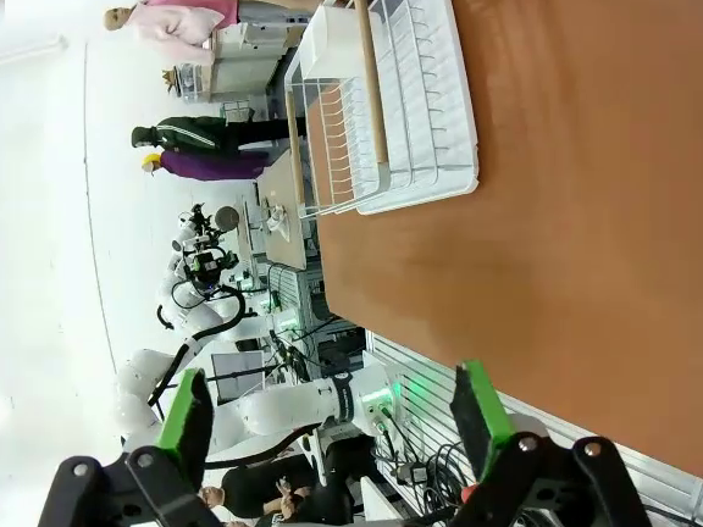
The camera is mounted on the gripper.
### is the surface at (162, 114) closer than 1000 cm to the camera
yes

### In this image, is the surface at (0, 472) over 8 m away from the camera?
no

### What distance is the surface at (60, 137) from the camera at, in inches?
approx. 159.2 in

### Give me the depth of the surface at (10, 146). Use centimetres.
approx. 378.0 cm

